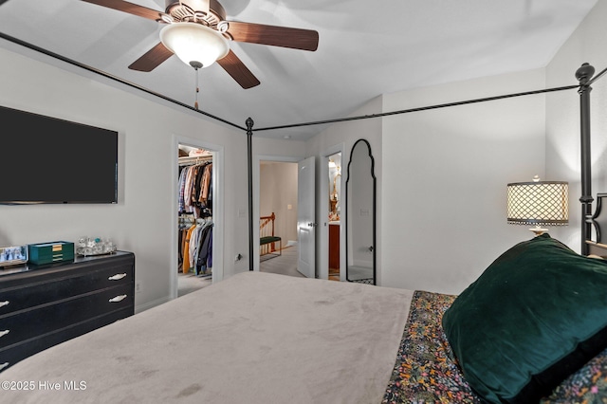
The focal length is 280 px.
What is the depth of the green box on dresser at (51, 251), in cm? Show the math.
Endpoints: (28, 255), (74, 251)
Real size ≈ 34.3 cm
Size in pixels = √((74 - 28)² + (255 - 251)²) = 46 px
Depth = focal length × real size / size in pixels = 280 × 34.3 / 46 = 208.8 cm
